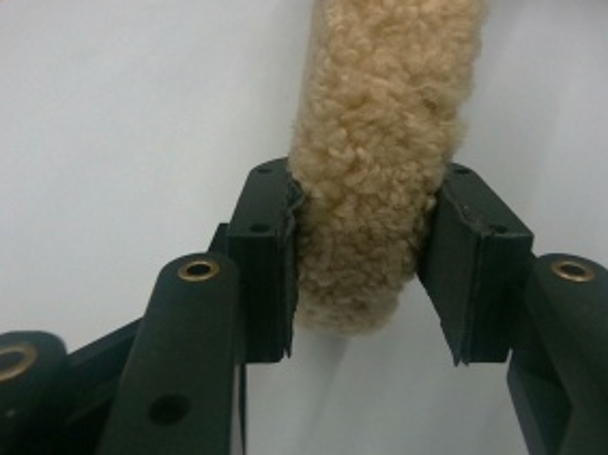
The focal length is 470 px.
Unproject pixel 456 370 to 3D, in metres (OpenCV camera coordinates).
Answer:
(0.051, 0.048, 0.154)

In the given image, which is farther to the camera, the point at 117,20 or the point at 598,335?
the point at 117,20

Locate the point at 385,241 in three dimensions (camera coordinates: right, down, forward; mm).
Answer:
(18, 3, 100)

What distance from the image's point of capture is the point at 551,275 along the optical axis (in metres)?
0.075

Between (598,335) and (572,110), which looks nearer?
(598,335)

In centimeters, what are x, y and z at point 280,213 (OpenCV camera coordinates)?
(-0.4, -0.3, 8.9)

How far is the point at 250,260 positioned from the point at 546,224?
0.147 meters

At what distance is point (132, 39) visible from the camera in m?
0.319

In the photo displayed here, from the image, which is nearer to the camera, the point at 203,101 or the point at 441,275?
the point at 441,275

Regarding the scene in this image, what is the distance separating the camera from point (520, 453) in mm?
136

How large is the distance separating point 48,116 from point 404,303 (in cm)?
23.2

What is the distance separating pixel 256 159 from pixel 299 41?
10.5cm

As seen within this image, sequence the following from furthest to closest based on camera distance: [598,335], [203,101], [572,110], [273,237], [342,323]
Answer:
[203,101]
[572,110]
[342,323]
[273,237]
[598,335]

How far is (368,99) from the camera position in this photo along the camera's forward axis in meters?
0.091

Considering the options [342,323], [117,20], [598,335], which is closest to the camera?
[598,335]

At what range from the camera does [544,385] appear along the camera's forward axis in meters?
0.073

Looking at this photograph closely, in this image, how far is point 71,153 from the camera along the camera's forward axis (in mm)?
252

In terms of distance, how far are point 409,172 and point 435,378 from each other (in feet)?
0.287

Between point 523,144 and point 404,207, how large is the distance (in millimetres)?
144

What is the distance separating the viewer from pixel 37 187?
0.239 m

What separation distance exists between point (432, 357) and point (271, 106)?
0.159 m

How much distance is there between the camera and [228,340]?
6.4cm

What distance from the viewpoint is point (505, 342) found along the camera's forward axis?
85 mm
